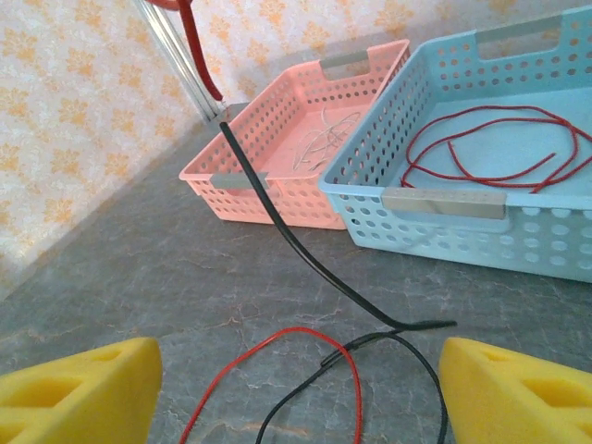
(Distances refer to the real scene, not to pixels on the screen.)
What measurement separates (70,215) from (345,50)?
0.595m

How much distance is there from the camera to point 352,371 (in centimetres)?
25.6

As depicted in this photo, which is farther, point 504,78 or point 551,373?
point 504,78

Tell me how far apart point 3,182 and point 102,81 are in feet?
0.848

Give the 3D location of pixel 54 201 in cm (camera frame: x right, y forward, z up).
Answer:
(-45.9, 66.9, 3.3)

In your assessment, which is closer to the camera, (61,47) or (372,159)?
(372,159)

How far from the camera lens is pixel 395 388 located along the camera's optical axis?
0.789 ft

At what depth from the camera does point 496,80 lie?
16.92 inches

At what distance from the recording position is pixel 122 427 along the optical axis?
75mm

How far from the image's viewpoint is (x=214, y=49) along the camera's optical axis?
30.06 inches

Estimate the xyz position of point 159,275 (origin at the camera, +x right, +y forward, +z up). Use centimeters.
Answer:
(-17.3, 44.5, -6.9)

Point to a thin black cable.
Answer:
(305, 254)

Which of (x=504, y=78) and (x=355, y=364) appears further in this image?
(x=504, y=78)

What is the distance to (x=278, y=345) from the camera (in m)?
0.302

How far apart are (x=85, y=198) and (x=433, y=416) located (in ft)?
2.374

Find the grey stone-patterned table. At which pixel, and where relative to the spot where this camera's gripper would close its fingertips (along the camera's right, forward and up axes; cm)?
(139, 268), offset (-21.2, 38.1, -3.0)

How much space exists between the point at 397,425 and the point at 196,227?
35.9 cm

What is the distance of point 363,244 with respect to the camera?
1.103ft

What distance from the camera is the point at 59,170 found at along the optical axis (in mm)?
670
